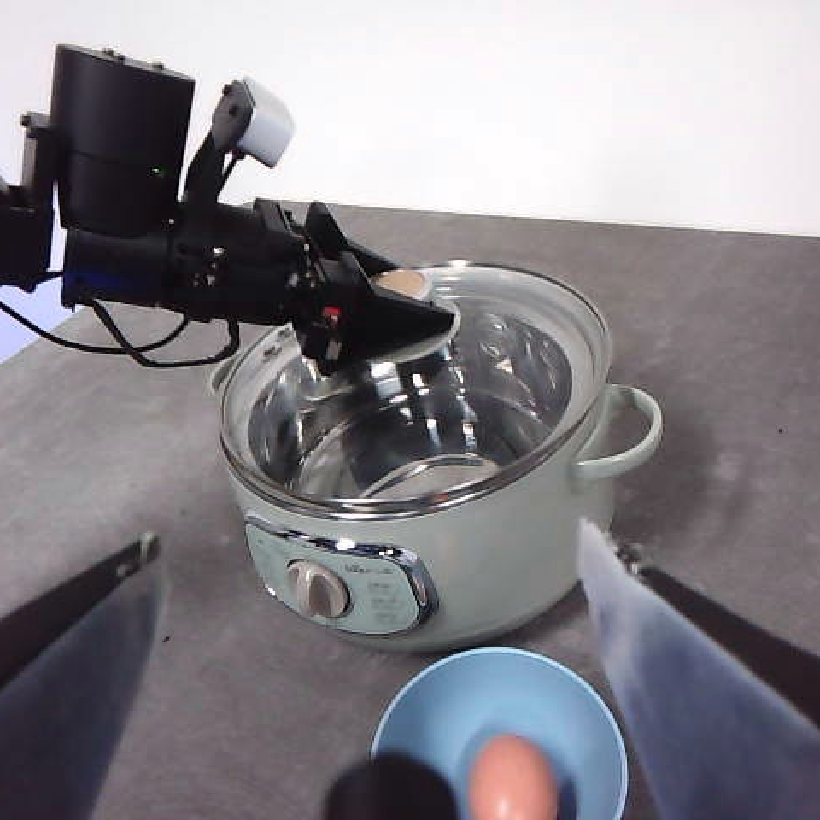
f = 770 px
Someone who gets it wrong says the egg seen at (511, 778) is on which side of the gripper in the camera view, left or right?
left
Which direction of camera yaw, left or right, would take the blue ribbed bowl seen at (571, 720) farther from the middle of the image?
left
Drag the blue ribbed bowl seen at (571, 720) horizontally toward the nearest side edge of the frame. Which of its sides is at the back, right or left?
left
Judged from the camera's view, is the sentence 'the egg seen at (511, 778) is not on the gripper's right' true or false?
false
If the gripper's lateral error is its position minus the steamer's, with rightward positive in the camera view, is that error negative or positive?
negative
